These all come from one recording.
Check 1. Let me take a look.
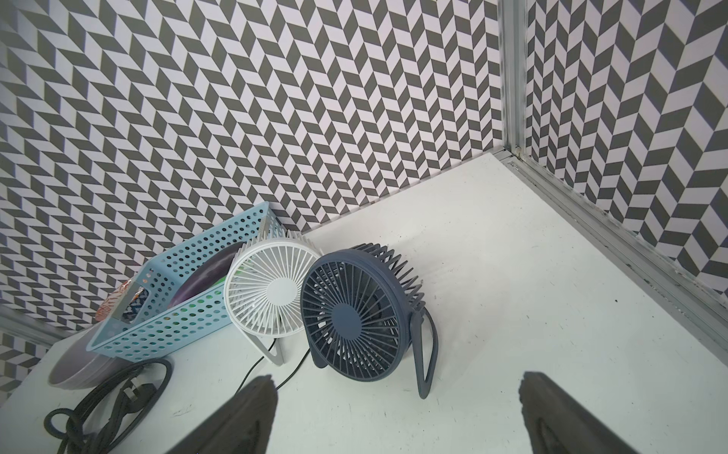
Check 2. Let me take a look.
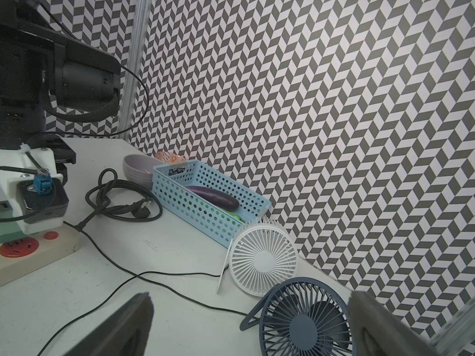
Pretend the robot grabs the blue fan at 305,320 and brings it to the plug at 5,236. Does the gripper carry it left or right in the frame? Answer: left
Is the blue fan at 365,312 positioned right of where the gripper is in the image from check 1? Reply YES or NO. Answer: NO.
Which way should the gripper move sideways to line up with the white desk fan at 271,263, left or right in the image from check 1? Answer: left
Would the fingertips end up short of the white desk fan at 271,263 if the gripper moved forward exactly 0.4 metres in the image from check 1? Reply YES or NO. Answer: NO.
